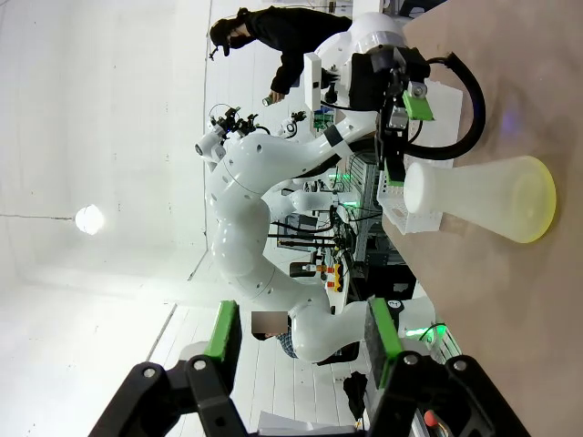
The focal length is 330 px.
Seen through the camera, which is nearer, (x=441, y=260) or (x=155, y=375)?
(x=155, y=375)

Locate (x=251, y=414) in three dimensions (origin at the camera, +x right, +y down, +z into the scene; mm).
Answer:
(-340, 1531, 2325)

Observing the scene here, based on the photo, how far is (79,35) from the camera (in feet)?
10.67

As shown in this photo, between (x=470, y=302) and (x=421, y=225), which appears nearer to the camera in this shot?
(x=470, y=302)

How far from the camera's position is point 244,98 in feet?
13.02

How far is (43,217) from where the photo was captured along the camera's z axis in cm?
375.6

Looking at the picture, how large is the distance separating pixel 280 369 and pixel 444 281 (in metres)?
2.63

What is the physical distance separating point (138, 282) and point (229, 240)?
3889 millimetres

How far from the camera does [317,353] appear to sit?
814mm

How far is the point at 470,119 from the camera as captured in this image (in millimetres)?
474

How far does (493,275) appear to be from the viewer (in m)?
0.41

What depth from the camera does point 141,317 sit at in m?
3.38

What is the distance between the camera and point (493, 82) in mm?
395

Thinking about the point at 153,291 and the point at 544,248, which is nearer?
the point at 544,248

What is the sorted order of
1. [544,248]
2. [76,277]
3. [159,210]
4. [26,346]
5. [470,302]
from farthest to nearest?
1. [159,210]
2. [76,277]
3. [26,346]
4. [470,302]
5. [544,248]

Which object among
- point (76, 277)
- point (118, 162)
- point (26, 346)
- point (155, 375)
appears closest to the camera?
point (155, 375)

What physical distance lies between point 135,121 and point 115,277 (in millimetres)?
2112

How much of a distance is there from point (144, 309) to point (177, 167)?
1.95m

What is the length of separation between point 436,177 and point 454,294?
11.84 inches

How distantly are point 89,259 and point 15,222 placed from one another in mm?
1268

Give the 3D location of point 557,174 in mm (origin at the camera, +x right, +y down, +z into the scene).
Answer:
(295, -57, 281)

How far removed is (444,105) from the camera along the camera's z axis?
496 mm

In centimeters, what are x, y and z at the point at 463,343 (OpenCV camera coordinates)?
(27.7, 19.5, 46.4)
